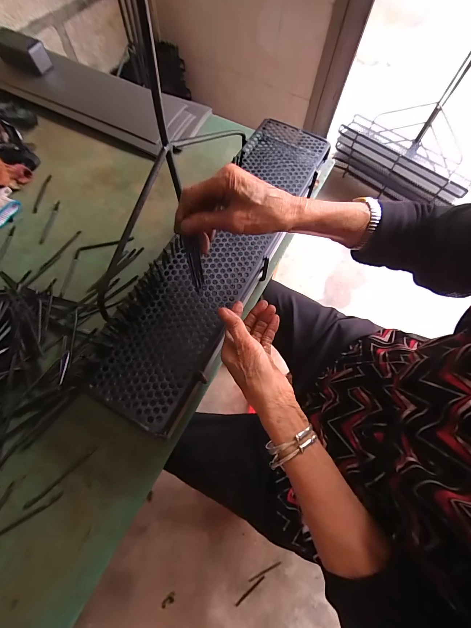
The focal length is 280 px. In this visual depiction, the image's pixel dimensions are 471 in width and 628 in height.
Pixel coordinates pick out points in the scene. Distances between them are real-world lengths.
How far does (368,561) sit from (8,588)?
0.426m

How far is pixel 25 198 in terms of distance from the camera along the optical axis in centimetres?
57.7

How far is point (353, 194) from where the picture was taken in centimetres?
152.6

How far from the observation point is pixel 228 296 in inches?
16.05

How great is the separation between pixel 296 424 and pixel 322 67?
1.199 meters

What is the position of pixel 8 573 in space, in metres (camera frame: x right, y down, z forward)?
(-0.284, 0.323, 0.344)

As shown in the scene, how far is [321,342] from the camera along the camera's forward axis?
51.5 centimetres

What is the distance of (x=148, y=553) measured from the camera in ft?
2.756

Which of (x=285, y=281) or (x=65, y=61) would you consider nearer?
(x=65, y=61)

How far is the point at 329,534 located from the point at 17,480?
1.348ft

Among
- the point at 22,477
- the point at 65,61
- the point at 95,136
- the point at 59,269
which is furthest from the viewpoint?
the point at 65,61

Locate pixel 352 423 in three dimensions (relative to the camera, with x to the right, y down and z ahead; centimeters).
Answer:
(15.2, 14.2, 35.8)

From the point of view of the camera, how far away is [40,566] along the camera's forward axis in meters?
0.350

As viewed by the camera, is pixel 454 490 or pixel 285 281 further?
pixel 285 281

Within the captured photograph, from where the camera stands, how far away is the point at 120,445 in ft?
1.322

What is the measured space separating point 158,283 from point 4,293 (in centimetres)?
29.5

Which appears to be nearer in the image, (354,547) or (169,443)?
(354,547)

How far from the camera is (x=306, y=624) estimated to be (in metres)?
0.791

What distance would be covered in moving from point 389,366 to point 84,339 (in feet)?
1.536

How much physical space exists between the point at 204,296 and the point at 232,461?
0.297m

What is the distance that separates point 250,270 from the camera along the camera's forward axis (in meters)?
0.427

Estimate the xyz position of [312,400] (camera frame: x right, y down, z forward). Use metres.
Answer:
(0.126, 0.141, 0.453)

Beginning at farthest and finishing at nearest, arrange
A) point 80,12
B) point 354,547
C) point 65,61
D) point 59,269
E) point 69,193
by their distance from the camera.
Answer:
point 80,12
point 65,61
point 69,193
point 59,269
point 354,547
